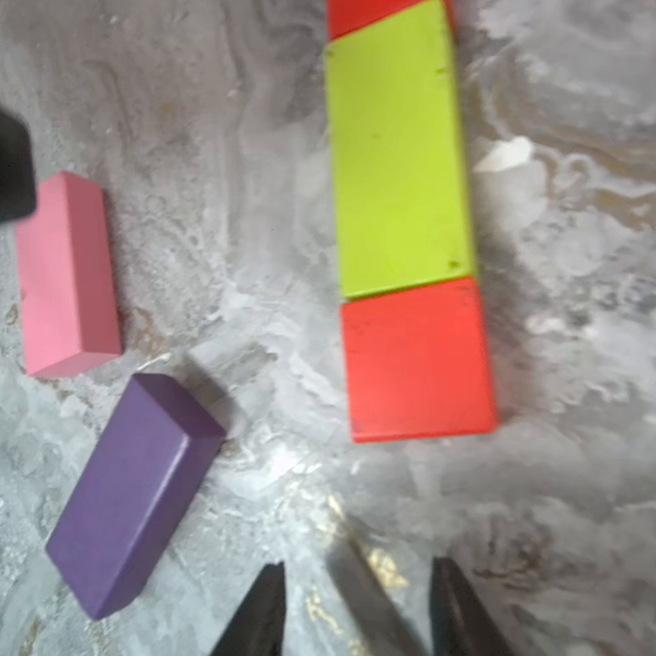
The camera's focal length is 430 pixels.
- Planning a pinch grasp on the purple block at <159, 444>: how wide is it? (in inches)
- 1.2 in
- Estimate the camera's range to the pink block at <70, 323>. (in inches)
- 5.3 in
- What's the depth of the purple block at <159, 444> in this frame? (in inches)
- 4.5 in
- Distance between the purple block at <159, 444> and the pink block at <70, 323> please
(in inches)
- 2.0 in
